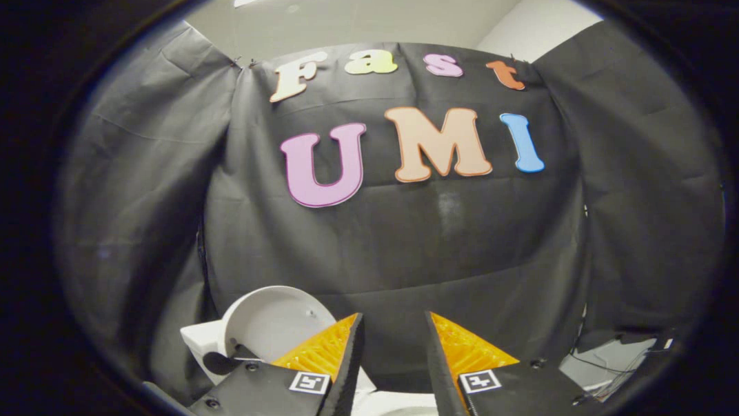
* **point <513, 332> z-depth:** 0.582 m.
* **point <296, 158> distance from viewpoint:** 0.698 m.
* **point <398, 87> depth:** 0.701 m.
* **estimated depth of point <359, 79>:** 0.713 m.
* **distance from camera to point <525, 343>:** 0.563 m.
* **depth to point <341, 143>:** 0.686 m.
* **distance point <398, 87> to point <296, 158>:** 0.453 m.
* **viewer distance to point <299, 196>:** 0.679 m.
